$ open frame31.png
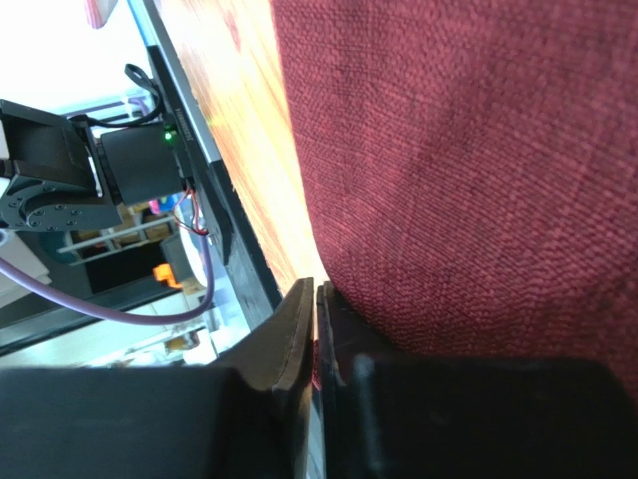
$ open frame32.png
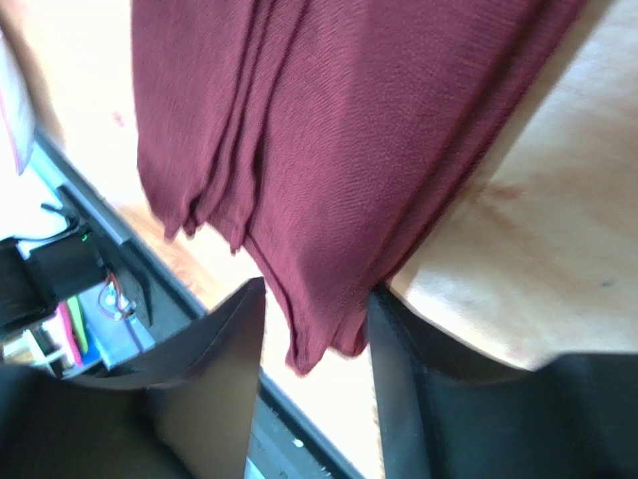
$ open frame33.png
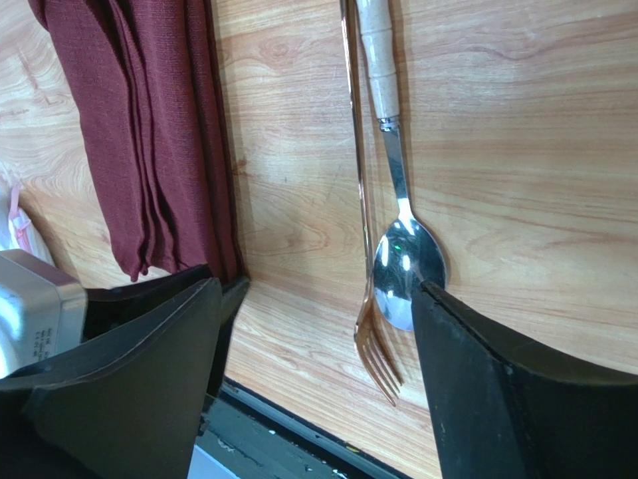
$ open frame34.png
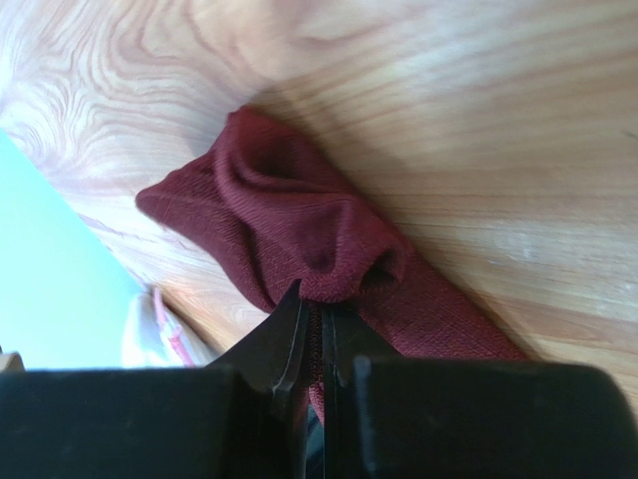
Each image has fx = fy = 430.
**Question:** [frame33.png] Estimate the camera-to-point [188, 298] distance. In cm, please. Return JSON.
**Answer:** {"result_cm": 12.0}

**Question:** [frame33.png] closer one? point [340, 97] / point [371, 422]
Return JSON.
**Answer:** {"result": "point [340, 97]"}

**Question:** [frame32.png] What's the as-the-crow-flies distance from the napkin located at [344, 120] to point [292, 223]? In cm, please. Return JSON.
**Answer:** {"result_cm": 5.4}

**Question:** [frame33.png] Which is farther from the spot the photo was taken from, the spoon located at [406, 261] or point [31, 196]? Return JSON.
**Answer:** {"result": "point [31, 196]"}

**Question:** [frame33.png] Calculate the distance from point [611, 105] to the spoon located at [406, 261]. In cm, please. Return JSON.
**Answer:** {"result_cm": 9.6}

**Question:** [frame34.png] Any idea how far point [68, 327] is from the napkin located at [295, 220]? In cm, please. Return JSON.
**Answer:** {"result_cm": 61.0}

